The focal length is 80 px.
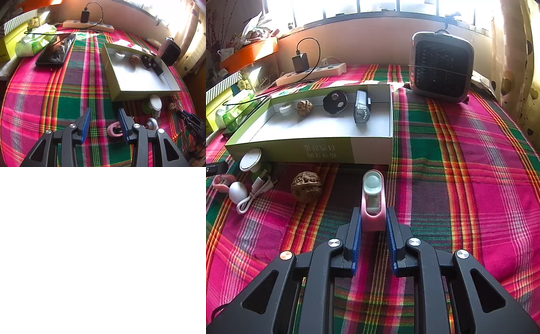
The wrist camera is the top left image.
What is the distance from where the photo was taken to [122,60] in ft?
0.74

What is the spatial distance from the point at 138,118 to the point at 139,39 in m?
0.50

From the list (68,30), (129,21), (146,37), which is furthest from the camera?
(146,37)

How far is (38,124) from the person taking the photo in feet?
0.29

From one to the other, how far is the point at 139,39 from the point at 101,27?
0.28 m

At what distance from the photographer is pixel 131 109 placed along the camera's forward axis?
145 mm

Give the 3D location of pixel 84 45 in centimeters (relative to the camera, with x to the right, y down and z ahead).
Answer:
(-5.5, -11.7, 23.1)

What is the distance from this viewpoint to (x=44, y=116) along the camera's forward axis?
9.9cm

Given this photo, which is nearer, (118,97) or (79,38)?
(118,97)

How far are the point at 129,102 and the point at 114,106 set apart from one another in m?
0.04

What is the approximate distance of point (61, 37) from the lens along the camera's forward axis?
0.726 ft

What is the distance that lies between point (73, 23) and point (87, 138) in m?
0.44

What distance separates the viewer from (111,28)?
34.7 cm

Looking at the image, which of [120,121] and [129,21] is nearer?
[120,121]

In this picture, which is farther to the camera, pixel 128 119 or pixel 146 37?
pixel 146 37

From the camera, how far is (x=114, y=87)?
0.13 meters

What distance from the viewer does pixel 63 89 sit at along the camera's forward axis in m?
0.14

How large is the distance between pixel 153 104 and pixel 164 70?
8.25 inches

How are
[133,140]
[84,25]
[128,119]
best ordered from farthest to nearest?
[84,25], [128,119], [133,140]

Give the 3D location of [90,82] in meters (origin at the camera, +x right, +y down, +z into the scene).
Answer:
(-0.024, -0.003, 0.159)

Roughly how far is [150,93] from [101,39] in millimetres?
255

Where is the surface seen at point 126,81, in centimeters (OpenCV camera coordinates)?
(5.2, -0.5, 18.1)

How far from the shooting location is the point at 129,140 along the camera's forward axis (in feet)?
0.20
